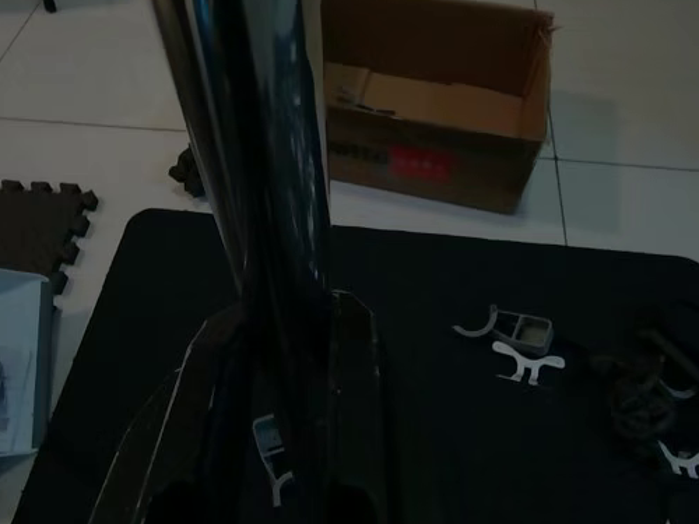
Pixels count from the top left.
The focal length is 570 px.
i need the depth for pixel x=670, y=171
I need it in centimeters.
Approx. 97.4 cm.
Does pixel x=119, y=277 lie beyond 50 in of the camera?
No.
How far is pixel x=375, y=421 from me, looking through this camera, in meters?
Approx. 0.068 m.
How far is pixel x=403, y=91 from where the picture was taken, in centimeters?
Approx. 107.4 cm.
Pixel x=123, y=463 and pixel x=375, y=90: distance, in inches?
Approx. 42.2 in.
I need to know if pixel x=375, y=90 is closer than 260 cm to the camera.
Yes.
